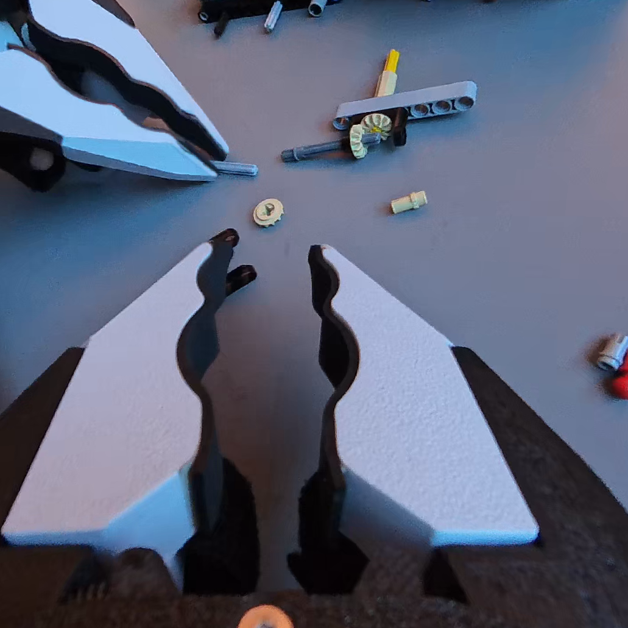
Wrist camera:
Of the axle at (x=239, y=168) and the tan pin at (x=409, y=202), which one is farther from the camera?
The axle
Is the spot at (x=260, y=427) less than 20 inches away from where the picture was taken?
Yep
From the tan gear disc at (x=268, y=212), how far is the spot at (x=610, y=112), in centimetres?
~12.5 centimetres
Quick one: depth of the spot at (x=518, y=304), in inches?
~6.2 inches
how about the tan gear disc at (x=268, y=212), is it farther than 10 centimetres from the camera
Yep
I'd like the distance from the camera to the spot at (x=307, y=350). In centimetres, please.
~17.2 centimetres
